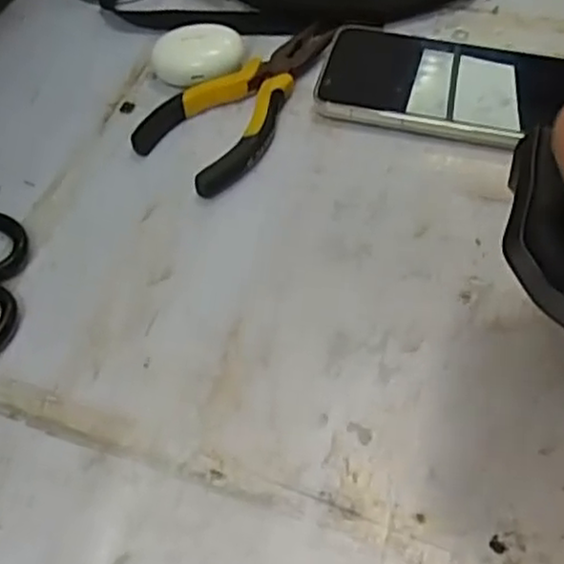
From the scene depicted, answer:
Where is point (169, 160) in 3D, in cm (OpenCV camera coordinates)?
(-6.6, -7.1, 40.8)

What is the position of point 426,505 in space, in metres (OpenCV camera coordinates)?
(0.057, 0.087, 0.299)

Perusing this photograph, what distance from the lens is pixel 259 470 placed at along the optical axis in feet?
1.02

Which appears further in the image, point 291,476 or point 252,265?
point 252,265

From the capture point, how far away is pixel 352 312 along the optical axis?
1.143 ft

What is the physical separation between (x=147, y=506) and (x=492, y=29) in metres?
0.36

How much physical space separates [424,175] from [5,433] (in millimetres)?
248

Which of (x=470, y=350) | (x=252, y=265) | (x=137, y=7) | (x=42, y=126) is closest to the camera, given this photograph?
(x=470, y=350)

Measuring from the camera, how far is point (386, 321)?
34.5 cm

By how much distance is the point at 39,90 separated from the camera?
18.25 inches

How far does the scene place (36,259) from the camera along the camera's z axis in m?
0.38

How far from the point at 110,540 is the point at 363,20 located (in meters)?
0.34

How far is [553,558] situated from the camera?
0.29 m

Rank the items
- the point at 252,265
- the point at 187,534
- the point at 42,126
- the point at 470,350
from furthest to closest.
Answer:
the point at 42,126 → the point at 252,265 → the point at 470,350 → the point at 187,534

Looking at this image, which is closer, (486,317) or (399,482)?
(399,482)

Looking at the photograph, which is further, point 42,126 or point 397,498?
point 42,126

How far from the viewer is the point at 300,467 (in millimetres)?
310

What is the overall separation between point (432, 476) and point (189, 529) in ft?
0.33

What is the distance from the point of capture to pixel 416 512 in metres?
0.30

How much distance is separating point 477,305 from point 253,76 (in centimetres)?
19.2

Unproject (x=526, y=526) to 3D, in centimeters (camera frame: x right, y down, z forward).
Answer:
(9.4, 9.2, 29.3)

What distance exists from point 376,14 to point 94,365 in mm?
292

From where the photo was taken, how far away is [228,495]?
0.30m
